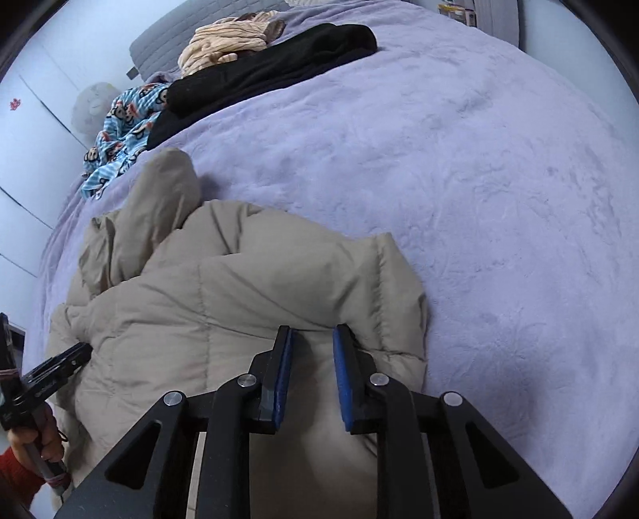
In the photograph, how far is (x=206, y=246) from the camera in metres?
0.158

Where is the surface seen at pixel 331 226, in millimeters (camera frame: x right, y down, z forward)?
(13, -31, 164)

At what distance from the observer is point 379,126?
195 mm

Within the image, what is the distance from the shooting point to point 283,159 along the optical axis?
218 mm

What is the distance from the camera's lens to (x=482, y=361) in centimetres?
9.7

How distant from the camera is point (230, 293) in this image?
0.120 m

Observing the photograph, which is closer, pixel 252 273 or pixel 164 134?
pixel 252 273

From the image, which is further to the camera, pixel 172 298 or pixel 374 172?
pixel 374 172

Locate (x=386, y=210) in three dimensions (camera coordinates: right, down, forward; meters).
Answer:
(0.049, -0.041, 0.153)

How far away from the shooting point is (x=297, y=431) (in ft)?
0.305

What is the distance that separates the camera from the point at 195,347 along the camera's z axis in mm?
114

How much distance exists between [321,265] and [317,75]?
0.377m

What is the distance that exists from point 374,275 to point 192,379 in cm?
10.3

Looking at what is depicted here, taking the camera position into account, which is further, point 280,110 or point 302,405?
point 280,110

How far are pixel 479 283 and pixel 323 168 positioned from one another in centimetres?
14.7

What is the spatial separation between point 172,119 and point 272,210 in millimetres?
446

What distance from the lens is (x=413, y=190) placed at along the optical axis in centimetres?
15.3
